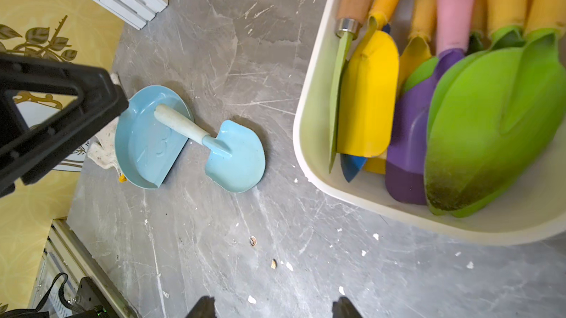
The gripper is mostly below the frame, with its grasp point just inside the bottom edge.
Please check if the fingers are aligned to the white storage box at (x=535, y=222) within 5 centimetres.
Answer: No
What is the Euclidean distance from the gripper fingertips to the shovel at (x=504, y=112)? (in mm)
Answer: 167
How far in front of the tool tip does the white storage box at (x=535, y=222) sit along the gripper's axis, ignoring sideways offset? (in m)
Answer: 0.034
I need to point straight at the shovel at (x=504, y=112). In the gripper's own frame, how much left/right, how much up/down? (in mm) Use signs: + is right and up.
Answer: (137, 55)
